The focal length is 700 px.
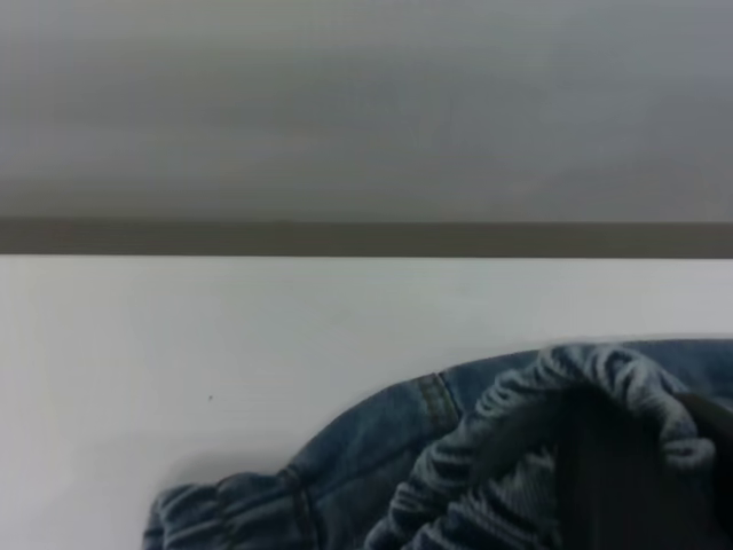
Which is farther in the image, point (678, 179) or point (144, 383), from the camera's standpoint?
point (678, 179)

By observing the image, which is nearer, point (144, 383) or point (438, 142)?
point (144, 383)

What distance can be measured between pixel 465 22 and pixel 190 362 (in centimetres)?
16.5

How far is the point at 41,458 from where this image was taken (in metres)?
0.218

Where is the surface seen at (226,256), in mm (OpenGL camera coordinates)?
(-54, 10, -257)

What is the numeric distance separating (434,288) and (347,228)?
50mm

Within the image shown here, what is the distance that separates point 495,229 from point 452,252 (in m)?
0.032

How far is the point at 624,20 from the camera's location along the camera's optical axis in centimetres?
28.1

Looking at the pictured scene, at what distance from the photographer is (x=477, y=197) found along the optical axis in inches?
12.27

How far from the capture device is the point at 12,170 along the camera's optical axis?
0.276 m

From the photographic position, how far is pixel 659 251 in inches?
11.42

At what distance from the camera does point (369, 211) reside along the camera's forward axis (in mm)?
301

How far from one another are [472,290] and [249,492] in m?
0.108

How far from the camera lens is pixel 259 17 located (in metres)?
0.268

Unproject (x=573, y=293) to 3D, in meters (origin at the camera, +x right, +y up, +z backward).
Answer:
(0.076, -0.004, -0.270)

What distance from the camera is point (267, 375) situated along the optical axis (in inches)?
9.41

